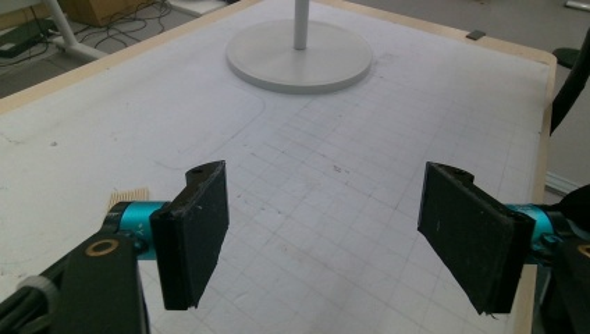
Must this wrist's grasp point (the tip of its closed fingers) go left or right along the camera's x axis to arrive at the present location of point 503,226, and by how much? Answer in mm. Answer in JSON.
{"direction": "right", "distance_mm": 38}

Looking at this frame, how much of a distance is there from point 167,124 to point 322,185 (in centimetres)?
18.2

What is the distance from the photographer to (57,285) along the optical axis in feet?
0.199

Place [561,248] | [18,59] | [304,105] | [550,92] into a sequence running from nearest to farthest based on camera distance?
1. [561,248]
2. [304,105]
3. [550,92]
4. [18,59]

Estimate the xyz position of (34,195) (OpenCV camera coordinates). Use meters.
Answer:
(-0.224, 0.025, 0.256)

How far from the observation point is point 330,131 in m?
0.327

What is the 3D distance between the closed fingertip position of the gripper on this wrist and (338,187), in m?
0.163

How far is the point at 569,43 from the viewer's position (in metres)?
1.905

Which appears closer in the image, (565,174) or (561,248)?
(561,248)

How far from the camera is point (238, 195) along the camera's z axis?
10.40 inches

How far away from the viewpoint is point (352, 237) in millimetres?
239

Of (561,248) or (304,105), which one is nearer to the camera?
(561,248)

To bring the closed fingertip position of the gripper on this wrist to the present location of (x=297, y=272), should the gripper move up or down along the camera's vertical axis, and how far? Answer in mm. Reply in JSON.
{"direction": "down", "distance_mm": 69}

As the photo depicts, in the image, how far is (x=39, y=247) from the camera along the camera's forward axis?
0.736 feet

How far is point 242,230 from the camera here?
0.240 metres

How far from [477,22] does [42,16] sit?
110.13 inches

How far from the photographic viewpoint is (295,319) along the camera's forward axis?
0.196 metres

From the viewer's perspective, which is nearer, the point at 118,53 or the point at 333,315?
the point at 333,315

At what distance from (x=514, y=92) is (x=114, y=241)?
0.478 metres

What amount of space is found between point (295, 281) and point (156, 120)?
234mm

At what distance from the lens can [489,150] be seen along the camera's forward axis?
314 millimetres

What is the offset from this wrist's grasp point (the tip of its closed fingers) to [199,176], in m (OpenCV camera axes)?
(-0.039, -0.004, -0.022)

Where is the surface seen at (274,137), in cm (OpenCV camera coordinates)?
(-2.2, -3.0, 31.8)

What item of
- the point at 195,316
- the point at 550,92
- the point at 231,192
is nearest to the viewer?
the point at 195,316

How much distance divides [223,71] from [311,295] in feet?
1.027

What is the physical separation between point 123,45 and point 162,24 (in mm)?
329

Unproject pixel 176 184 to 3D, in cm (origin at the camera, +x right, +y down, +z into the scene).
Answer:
(-10.7, 1.7, 27.0)
